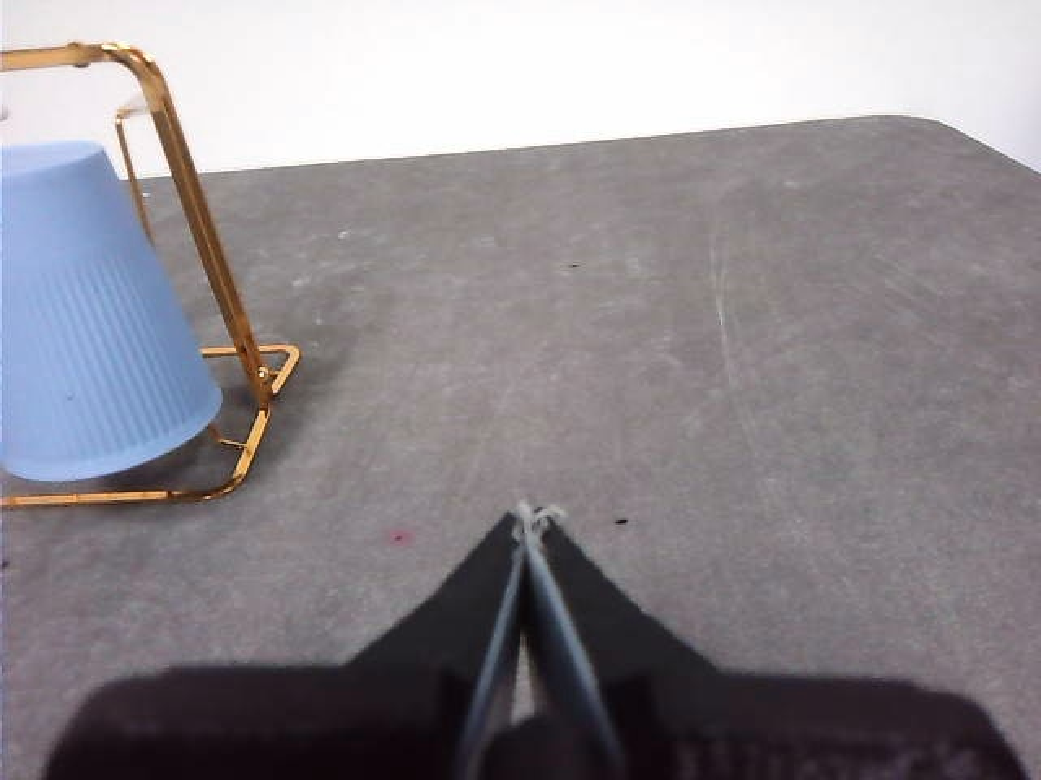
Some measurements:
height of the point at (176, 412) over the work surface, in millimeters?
About 52mm.
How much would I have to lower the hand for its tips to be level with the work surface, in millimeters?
About 115mm.
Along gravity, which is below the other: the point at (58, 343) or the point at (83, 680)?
The point at (83, 680).
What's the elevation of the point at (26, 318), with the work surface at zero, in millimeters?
About 103mm.
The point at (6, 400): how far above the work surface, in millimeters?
About 75mm.
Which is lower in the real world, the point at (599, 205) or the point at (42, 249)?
The point at (599, 205).
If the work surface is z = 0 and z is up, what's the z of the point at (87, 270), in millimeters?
About 113mm.
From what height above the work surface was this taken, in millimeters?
About 212mm.
